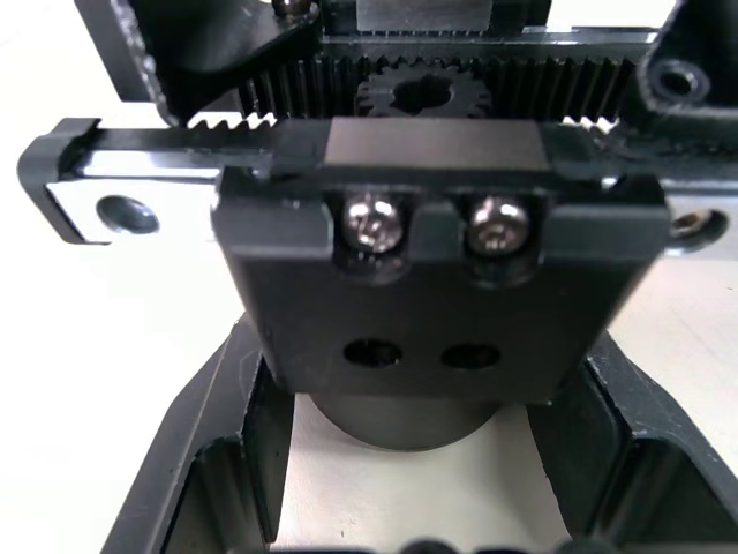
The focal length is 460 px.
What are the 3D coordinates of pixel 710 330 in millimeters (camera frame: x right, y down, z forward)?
(80, 14, 104)

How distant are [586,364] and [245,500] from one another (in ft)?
0.176

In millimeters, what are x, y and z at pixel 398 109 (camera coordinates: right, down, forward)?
(4, -21, 60)

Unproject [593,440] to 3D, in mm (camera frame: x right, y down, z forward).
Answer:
(33, 24, 65)

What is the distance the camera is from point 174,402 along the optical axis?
65mm

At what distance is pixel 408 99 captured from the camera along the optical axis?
0.203ft

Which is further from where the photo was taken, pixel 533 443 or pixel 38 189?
pixel 533 443

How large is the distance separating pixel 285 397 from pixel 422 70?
0.054 metres

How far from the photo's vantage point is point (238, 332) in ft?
0.239

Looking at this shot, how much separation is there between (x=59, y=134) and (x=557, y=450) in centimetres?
8.9

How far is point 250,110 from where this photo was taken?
6.9cm

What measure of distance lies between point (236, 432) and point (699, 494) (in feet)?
0.191

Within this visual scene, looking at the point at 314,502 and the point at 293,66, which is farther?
the point at 314,502

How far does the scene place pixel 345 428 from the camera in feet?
0.289

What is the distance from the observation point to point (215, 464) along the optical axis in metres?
0.059

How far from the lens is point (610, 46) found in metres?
0.064

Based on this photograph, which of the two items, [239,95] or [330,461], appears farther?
[330,461]

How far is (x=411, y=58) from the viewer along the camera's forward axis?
68 millimetres

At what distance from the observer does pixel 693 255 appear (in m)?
0.060

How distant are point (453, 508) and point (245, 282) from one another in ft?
0.209

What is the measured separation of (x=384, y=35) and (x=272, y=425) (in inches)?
2.41
